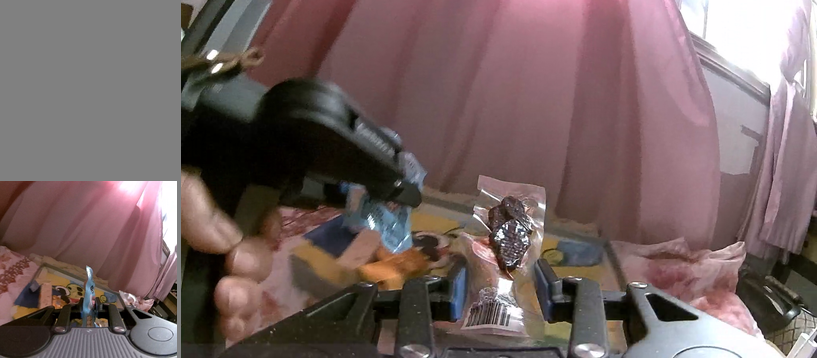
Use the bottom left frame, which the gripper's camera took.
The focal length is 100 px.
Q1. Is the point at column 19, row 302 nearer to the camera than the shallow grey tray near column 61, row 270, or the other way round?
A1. It looks like the point at column 19, row 302 is nearer.

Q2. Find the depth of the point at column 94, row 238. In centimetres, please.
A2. Close to 48.1 cm.

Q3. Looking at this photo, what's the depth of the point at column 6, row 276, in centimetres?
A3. It's roughly 21.3 cm from the lens.

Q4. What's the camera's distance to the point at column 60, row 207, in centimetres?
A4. 39.8 cm from the camera.

